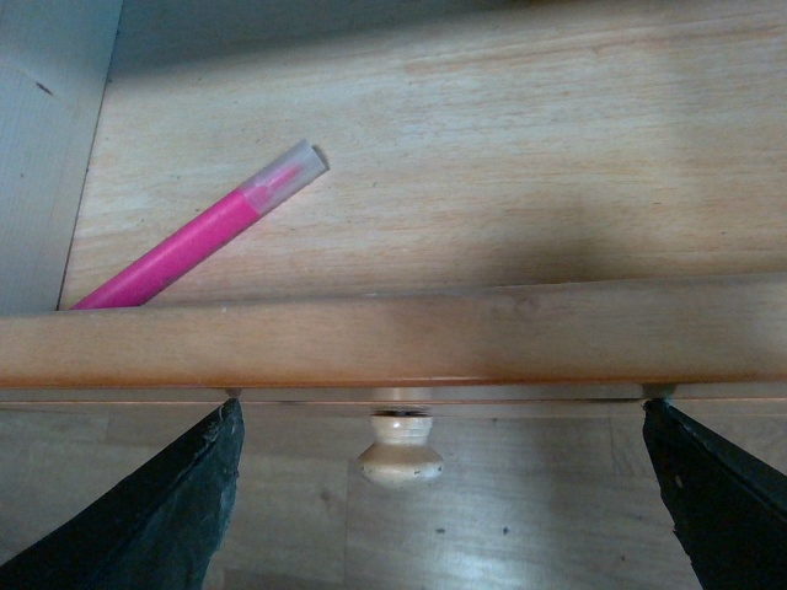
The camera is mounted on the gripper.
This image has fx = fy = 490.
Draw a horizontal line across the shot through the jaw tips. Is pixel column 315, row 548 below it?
yes
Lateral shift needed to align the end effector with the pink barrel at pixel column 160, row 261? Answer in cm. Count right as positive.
-11
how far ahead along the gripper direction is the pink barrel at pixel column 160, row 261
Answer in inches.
4
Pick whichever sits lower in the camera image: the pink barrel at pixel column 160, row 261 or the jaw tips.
the jaw tips
